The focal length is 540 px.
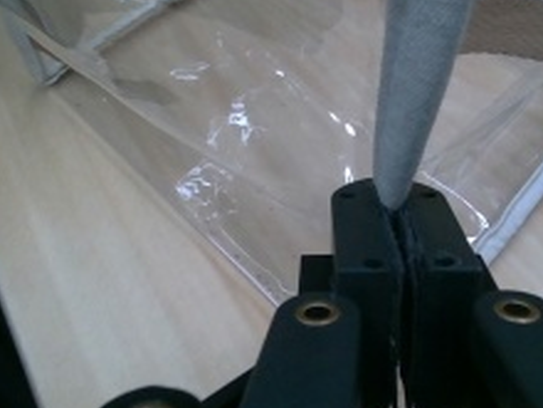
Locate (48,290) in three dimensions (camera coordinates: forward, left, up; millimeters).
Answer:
(246, 95, -37)

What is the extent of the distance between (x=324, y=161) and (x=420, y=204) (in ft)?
0.54

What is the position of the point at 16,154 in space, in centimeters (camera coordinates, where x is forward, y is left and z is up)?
(28.7, 12.7, 2.5)

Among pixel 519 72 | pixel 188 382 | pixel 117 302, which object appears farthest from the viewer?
pixel 519 72

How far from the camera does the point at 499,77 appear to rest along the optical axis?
11.21 inches

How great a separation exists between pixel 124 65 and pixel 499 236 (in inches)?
8.90

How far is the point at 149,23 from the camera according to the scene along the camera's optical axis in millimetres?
337

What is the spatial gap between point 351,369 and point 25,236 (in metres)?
0.23

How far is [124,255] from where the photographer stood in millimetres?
251

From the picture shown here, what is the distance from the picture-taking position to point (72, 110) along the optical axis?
300 mm

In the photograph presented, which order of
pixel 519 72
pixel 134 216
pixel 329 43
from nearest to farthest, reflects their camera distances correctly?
pixel 134 216 → pixel 519 72 → pixel 329 43

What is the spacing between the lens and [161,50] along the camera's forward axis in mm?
323

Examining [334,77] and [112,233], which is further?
[334,77]

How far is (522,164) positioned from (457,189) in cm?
3.8

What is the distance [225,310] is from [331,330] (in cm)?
16.8

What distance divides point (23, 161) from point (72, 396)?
124 mm

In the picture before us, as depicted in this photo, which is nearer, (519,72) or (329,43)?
(519,72)

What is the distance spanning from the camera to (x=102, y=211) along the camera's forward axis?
26.5 cm

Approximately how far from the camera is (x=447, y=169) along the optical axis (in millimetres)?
256

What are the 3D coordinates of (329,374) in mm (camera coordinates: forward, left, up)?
(62, -7, -19)

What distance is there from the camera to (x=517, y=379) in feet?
0.19

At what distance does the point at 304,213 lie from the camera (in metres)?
0.25
